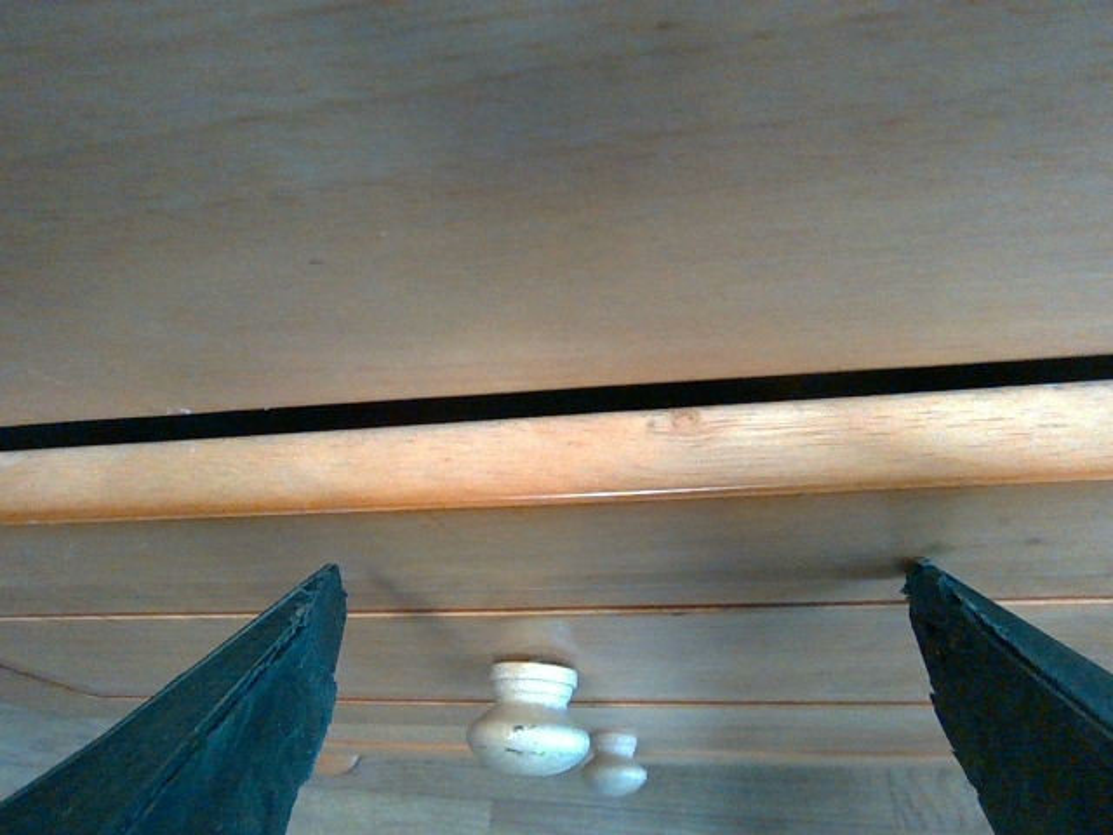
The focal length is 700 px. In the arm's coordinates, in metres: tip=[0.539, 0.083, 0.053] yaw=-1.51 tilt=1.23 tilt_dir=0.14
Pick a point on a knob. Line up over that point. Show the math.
Knob: at (531, 717)
Spot straight below the gripper: (612, 581)
Gap right in the image ≈ -0.021 m
Gap up in the image ≈ -0.006 m
Image right, in the arm's axes = (cos(yaw), sin(yaw)) = (cos(-1.51), sin(-1.51)) = (0.061, -0.998)
Image up, in the arm's axes = (-sin(yaw), cos(yaw)) = (0.998, 0.061)
Move = gap right × image right + gap up × image up = -0.021 × (0.061, -0.998) + (-0.006) × (0.998, 0.061) = (-0.007, 0.021) m
New position = tip + move = (0.539, 0.083) + (-0.007, 0.021) = (0.532, 0.104) m
Distance to move = √((-0.007)² + 0.021²) = 0.022 m
Lined up already (within 0.02 m)? 0.022 ≥ 0.02, so no
